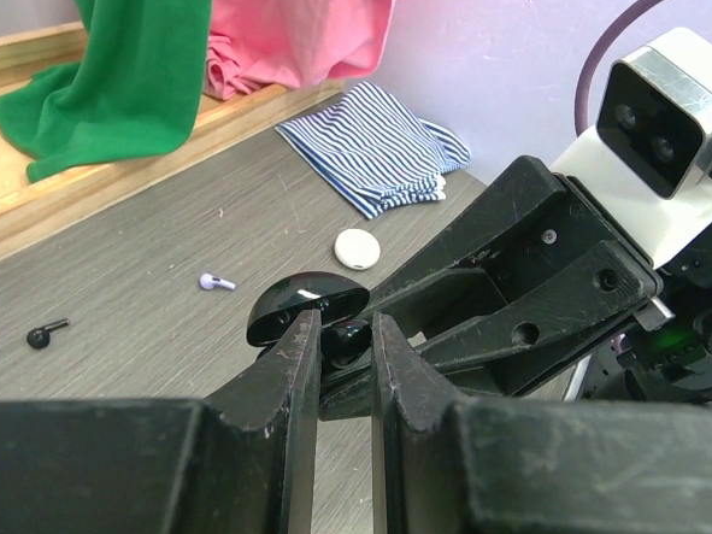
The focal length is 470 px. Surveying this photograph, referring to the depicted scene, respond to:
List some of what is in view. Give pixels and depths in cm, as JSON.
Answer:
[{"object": "small lilac earbud", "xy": [213, 282], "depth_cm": 43.4}, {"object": "white round case", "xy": [358, 248], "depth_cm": 50.6}, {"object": "small black plastic earbud", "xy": [39, 338], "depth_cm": 35.9}]

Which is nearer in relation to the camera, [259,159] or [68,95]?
[68,95]

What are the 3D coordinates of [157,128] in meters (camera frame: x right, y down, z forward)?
(-0.195, -0.135, 0.457)

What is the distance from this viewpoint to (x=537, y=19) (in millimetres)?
595

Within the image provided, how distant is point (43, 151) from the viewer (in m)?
0.471

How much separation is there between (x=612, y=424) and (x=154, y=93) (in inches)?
18.97

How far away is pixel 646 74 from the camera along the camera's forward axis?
14.7cm

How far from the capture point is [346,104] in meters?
0.668

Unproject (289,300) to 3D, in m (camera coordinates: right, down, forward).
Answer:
(-0.022, 0.011, 0.158)

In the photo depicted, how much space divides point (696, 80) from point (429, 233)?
43.3 cm

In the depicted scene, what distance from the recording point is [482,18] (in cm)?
63.2

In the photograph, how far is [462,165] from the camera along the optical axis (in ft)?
2.380

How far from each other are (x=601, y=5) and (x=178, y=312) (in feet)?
1.893

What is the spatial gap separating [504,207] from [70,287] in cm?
37.7

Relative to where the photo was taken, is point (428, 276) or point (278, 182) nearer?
point (428, 276)

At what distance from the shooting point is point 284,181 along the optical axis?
56.5 cm

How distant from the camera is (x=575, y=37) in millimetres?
582

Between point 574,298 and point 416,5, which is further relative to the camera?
point 416,5
